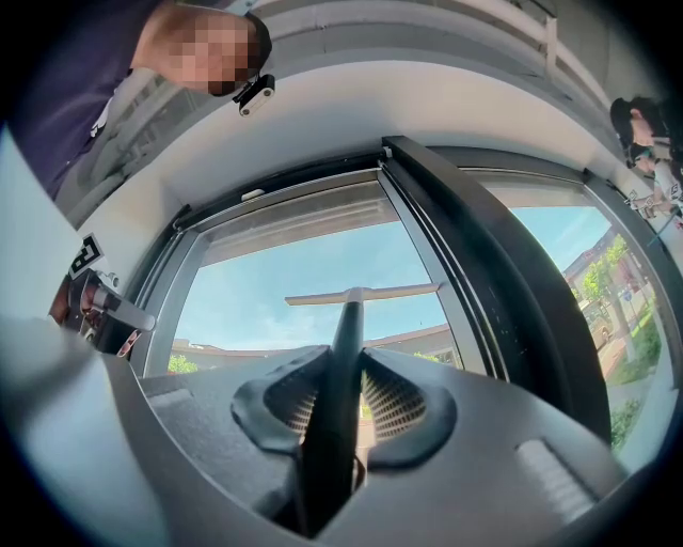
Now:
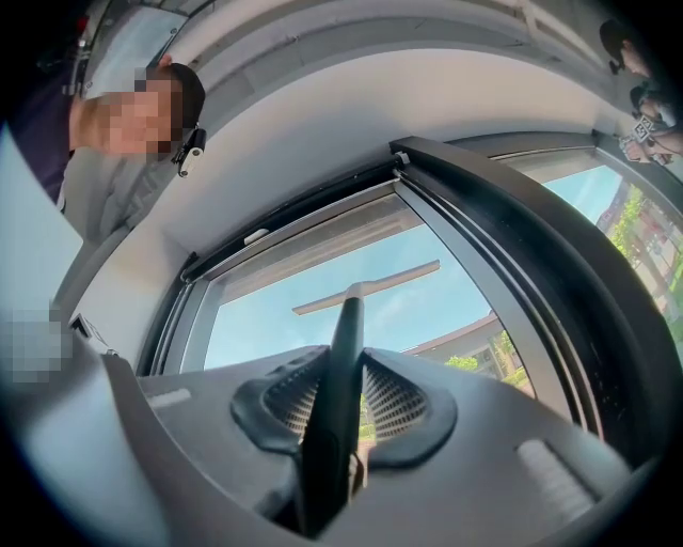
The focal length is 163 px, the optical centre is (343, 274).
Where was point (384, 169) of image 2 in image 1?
[371, 158]
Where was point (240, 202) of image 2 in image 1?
[241, 164]
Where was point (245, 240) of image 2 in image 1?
[242, 198]
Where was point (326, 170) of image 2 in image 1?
[322, 150]
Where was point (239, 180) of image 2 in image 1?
[245, 144]
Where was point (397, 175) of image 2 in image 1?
[379, 165]
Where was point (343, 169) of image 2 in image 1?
[337, 152]
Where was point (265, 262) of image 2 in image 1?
[254, 221]
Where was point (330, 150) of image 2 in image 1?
[329, 133]
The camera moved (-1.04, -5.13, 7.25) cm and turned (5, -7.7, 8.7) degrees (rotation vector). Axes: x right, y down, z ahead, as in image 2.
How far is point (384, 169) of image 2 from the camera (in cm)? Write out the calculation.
Match in image 1: (371, 158)
Lens distortion: too large to triangulate
Depth by eye ≈ 29.6 cm
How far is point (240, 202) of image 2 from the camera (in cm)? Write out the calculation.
Match in image 1: (241, 164)
Lens distortion: too large to triangulate
Depth by eye ≈ 41.1 cm
